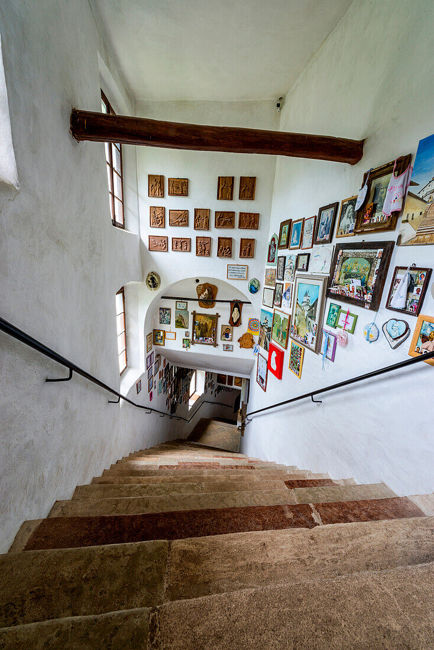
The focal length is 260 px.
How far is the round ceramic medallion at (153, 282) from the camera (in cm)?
453.5
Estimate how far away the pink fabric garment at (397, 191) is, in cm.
163.6
